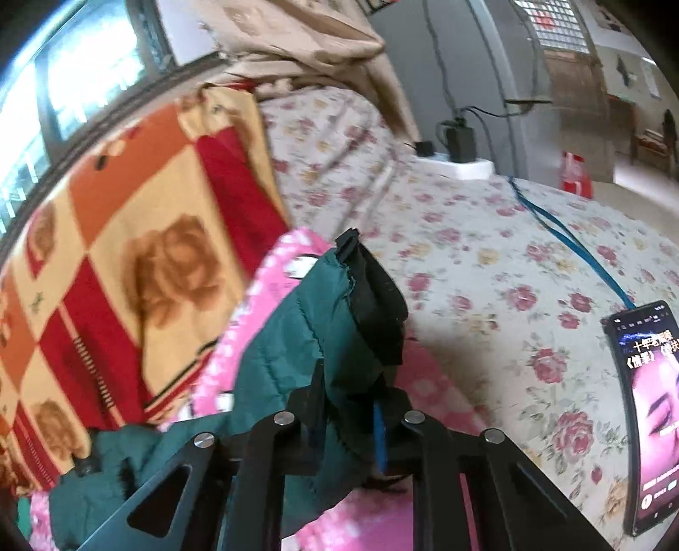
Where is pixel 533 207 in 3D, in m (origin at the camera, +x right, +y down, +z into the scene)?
(0.250, -0.121, 0.258)

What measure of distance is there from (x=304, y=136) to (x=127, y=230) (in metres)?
0.314

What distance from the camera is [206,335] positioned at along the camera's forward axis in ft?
1.048

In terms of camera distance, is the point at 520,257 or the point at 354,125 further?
the point at 354,125

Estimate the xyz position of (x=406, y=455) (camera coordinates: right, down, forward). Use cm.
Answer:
(1.9, 4.5, 6.5)

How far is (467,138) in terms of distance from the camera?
13.83 inches

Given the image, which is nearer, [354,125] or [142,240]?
[142,240]

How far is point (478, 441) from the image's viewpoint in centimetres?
6.6

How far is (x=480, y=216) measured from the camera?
287 millimetres

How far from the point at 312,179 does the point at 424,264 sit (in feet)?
0.716

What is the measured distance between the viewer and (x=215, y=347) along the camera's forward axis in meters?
0.316

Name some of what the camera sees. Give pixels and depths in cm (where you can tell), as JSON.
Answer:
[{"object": "phone", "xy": [649, 407]}, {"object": "black cuff", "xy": [377, 305]}, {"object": "floral bedsheet", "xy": [487, 271], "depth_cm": 22.1}]

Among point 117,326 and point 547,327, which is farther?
point 117,326

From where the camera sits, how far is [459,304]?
0.212 meters

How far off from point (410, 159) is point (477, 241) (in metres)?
0.309

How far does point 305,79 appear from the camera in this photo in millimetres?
389

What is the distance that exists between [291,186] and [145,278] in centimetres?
26.2

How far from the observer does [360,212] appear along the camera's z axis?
39.1cm
